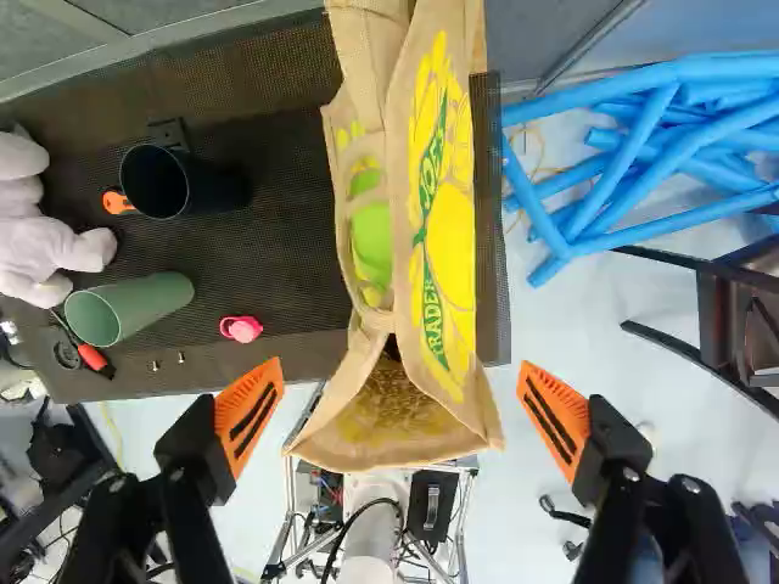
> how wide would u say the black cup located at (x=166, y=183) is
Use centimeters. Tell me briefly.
The real-world width of the black cup located at (x=166, y=183) is close to 7.4 cm.
